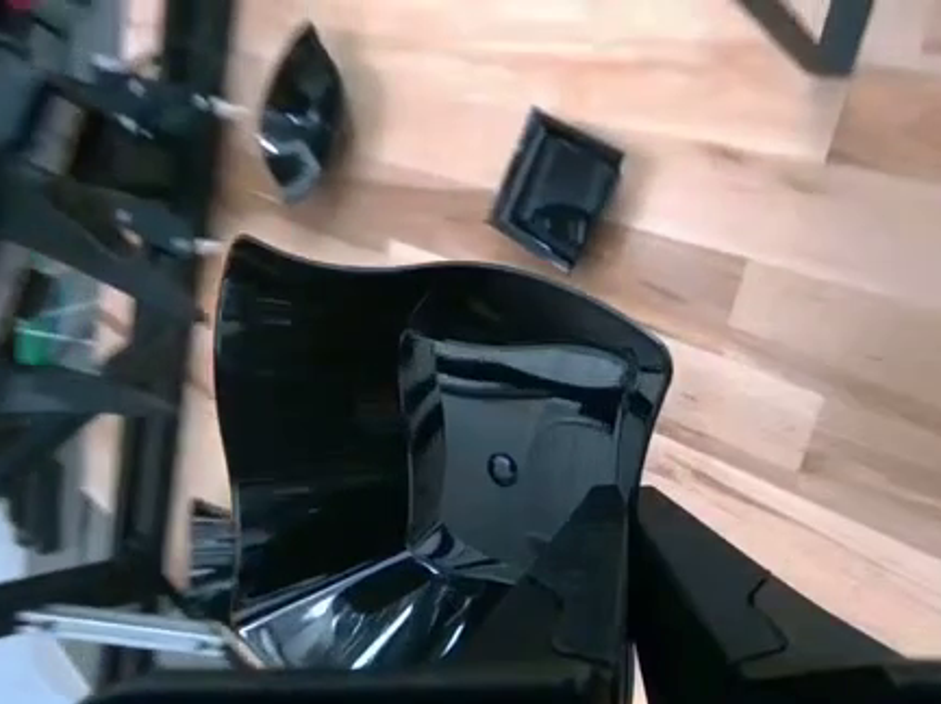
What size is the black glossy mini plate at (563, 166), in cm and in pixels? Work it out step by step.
True size ≈ 6.1 cm
Edge pixels: (525, 246), (581, 133)
Size in pixels = √((581 − 525)² + (246 − 133)²) = 126 px
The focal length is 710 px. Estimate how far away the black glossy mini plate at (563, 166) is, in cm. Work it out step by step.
Depth = focal length × true size ÷ size in pixels = 710 × 6.1 ÷ 126 = 34.4 cm
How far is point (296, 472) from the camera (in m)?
0.148
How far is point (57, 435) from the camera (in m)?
0.545
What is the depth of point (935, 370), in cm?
26.1
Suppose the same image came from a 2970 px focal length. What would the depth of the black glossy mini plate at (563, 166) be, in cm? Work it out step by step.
Depth = focal length × true size ÷ size in pixels = 2970 × 6.1 ÷ 126 = 143.8 cm
